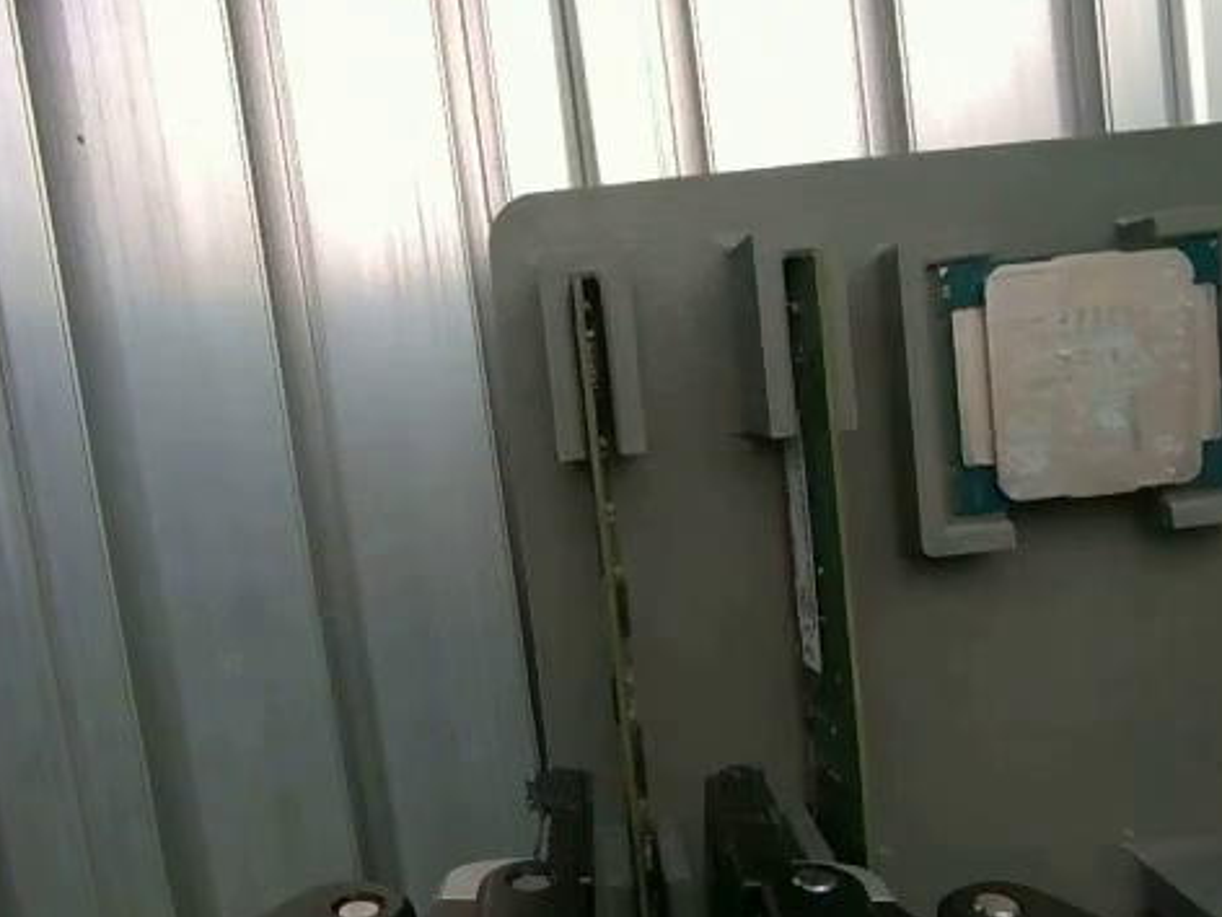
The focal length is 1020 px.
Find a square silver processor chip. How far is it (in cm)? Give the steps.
Location: (1104, 374)
Endpoints: (1081, 256), (1098, 494)
Size in the image = sqrt((1098 - 1081)^2 + (494 - 256)^2) = 239 px
Physical size: about 4.3 cm
Depth = focal length * physical size / size in the image = 1020 * 4.3 / 239 = 18.4 cm
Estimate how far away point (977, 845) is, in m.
0.21
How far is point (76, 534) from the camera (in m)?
0.21
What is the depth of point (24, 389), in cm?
20.4
